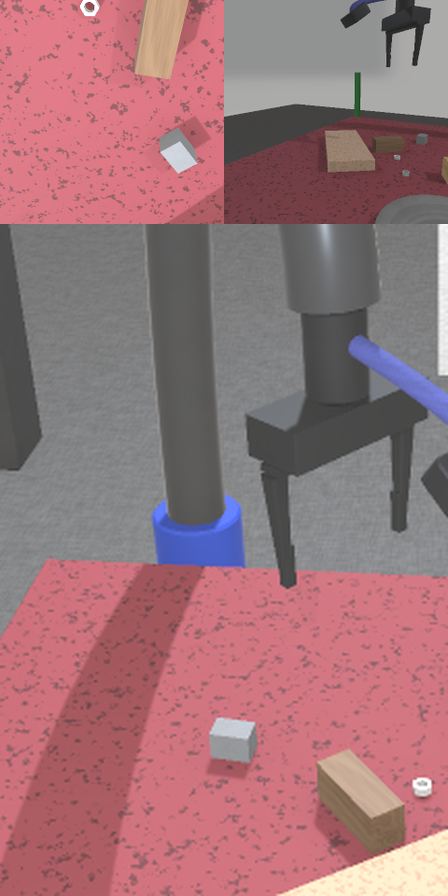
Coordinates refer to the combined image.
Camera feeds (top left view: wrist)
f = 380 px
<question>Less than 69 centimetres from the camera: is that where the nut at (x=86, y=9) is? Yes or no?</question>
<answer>Yes.</answer>
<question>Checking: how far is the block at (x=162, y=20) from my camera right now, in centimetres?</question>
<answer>27.5 centimetres from the camera.</answer>
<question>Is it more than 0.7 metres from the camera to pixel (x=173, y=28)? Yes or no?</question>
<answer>No.</answer>
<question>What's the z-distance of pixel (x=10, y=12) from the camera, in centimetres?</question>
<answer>Roughly 31.7 centimetres.</answer>
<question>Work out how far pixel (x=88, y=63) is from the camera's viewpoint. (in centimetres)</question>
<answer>It's 33.4 centimetres away.</answer>
